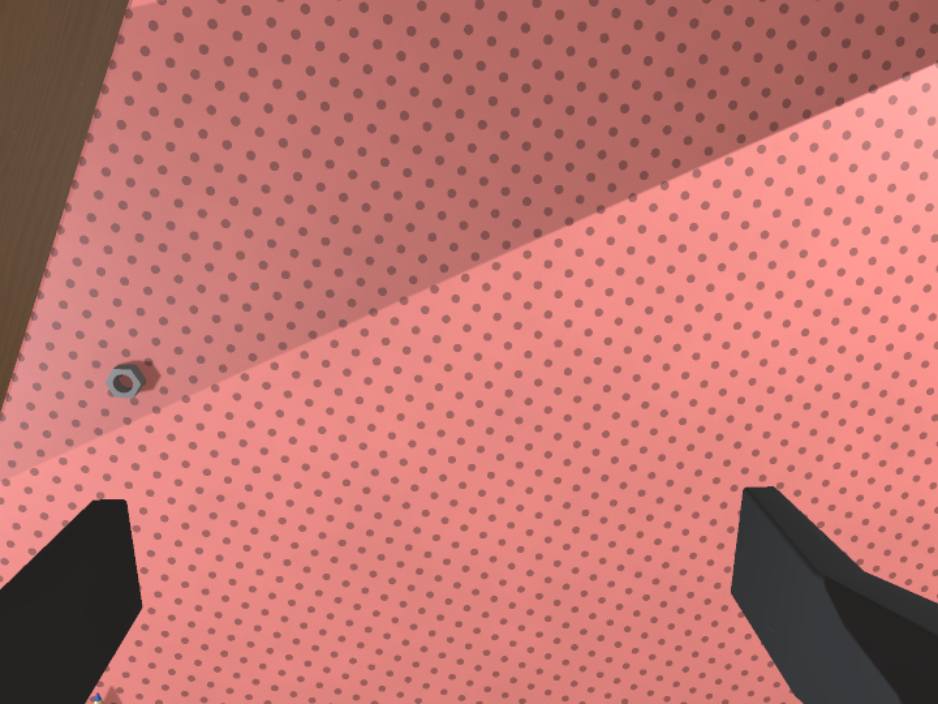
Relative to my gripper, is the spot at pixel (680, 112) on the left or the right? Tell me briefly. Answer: I'm going with right.
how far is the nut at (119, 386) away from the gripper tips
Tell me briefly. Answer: Roughly 23.9 cm.
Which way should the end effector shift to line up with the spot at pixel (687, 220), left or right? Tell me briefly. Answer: Hmm, right.
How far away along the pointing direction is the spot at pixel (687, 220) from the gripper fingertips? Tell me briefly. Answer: 19.9 cm more.
